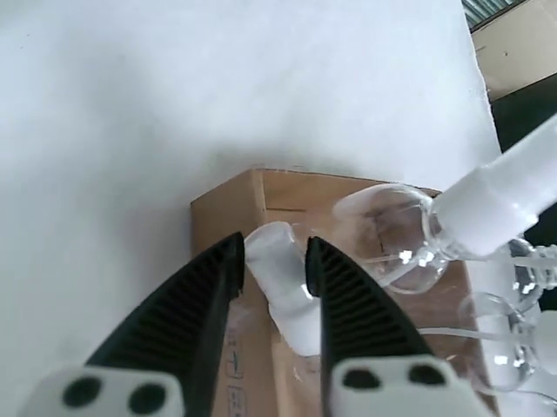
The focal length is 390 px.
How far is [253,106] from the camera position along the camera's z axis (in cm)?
23.6

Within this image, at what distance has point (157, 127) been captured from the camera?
20.2 centimetres

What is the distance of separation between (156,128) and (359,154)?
0.145 meters

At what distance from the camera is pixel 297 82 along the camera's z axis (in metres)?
0.264

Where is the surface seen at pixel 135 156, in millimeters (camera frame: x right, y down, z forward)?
(-74, -26, 192)

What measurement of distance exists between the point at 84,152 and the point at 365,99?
21.2cm

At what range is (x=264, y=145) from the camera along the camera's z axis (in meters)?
0.232

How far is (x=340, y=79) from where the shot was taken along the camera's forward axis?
29.6 centimetres

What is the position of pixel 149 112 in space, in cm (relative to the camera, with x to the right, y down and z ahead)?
(-7.0, -4.9, 20.2)

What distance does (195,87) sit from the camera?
8.69 inches

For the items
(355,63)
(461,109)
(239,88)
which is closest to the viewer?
(239,88)

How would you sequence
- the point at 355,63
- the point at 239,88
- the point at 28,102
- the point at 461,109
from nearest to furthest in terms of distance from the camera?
the point at 28,102 → the point at 239,88 → the point at 355,63 → the point at 461,109

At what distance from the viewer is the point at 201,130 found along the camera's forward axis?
21.5cm

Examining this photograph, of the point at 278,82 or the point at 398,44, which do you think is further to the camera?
the point at 398,44

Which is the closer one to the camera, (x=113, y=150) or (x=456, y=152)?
(x=113, y=150)

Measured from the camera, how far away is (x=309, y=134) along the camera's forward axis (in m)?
0.256

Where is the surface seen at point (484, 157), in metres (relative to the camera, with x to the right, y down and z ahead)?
(0.214, -0.056, 0.426)

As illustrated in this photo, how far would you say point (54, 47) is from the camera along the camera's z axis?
181mm

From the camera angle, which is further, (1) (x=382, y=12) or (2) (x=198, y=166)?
(1) (x=382, y=12)

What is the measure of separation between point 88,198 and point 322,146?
145 mm

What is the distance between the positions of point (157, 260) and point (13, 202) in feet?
0.204

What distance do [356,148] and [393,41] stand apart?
15.1 cm

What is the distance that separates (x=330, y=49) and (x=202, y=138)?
14.2 cm
